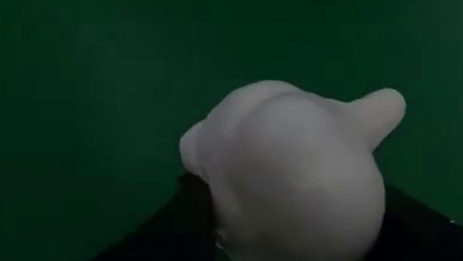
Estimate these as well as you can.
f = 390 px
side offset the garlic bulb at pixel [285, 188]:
Left 0.4 cm.
